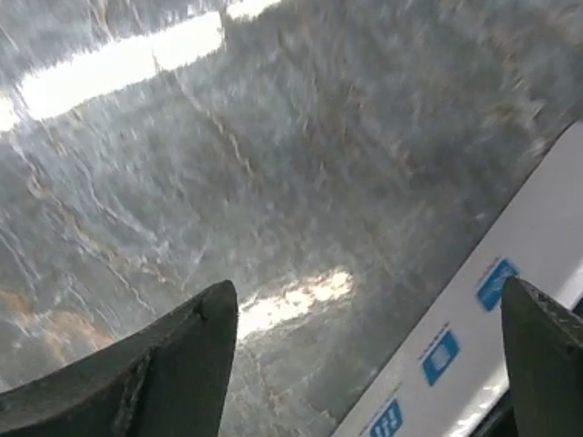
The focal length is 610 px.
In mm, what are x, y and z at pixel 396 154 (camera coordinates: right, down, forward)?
(35, -21, 199)

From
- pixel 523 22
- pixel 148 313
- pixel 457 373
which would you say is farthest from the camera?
pixel 148 313

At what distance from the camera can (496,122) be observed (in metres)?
0.197

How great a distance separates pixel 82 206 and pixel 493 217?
5.39 inches

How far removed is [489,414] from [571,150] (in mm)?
88

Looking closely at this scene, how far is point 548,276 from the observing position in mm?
154

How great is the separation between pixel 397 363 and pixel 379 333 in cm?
1.4

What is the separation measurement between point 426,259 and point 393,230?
1.7 cm

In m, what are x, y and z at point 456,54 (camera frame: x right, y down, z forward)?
(0.053, -0.053, 0.191)

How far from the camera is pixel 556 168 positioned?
0.186 metres

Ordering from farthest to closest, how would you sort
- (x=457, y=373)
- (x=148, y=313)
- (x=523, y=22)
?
1. (x=148, y=313)
2. (x=523, y=22)
3. (x=457, y=373)

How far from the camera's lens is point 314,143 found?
0.649 ft

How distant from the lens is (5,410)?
0.080m

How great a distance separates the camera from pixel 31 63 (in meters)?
0.191

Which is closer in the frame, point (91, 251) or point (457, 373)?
point (457, 373)

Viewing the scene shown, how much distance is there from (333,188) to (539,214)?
67 mm

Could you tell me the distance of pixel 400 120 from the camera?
19.6 cm

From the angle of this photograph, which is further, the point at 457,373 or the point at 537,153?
the point at 537,153

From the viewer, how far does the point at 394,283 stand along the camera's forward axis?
0.211 m

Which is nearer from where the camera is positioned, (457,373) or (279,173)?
(457,373)

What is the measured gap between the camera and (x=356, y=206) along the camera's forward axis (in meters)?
0.204

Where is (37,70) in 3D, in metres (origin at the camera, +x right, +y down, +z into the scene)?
(-0.075, -0.044, 0.191)

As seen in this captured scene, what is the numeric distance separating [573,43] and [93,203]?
16.5cm
